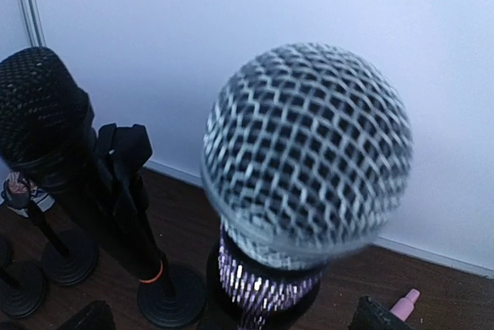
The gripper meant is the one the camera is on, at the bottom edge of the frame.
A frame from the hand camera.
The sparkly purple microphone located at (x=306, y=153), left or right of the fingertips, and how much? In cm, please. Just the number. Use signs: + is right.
+1.2
